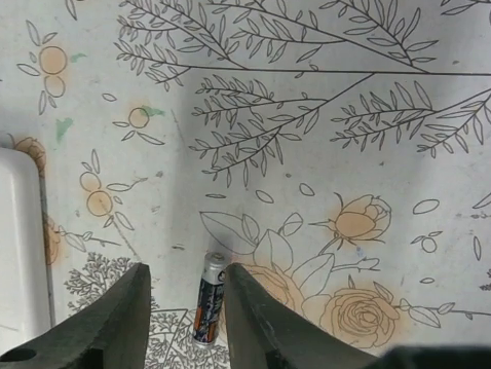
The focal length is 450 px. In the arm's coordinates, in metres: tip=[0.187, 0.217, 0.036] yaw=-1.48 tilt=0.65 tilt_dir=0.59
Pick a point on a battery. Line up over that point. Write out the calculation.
Battery: at (211, 296)
Spot straight below the gripper: (215, 240)
Gap right in the image ≈ 0.001 m
Gap up in the image ≈ -0.021 m
Image right, in the arm's axes = (cos(yaw), sin(yaw)) = (cos(-1.48), sin(-1.48)) = (0.091, -0.996)
Image up, in the arm's axes = (-sin(yaw), cos(yaw)) = (0.996, 0.091)
Move = gap right · image right + gap up · image up = 0.001 · (0.091, -0.996) + (-0.021) · (0.996, 0.091) = (-0.021, -0.003) m
Target = tip + move = (0.187, 0.217) + (-0.021, -0.003) = (0.166, 0.214) m
Length of the move = √((-0.021)² + (-0.003)²) = 0.021 m
Lined up before moving (within 0.02 m)? 0.021 ≥ 0.02, so no
